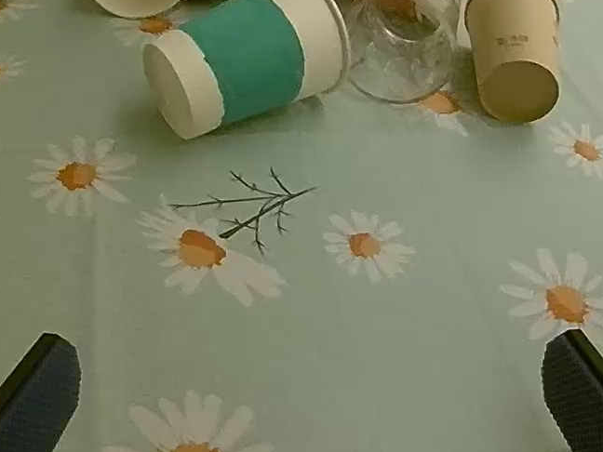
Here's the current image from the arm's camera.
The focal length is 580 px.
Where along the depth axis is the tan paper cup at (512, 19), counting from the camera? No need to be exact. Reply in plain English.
The scene depth at the tan paper cup at (512, 19) is 34 centimeters.
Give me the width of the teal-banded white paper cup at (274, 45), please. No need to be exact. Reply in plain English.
In reality, the teal-banded white paper cup at (274, 45) is 6 centimeters wide.
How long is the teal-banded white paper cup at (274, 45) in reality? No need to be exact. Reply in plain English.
The object referred to as the teal-banded white paper cup at (274, 45) is roughly 10 centimeters long.
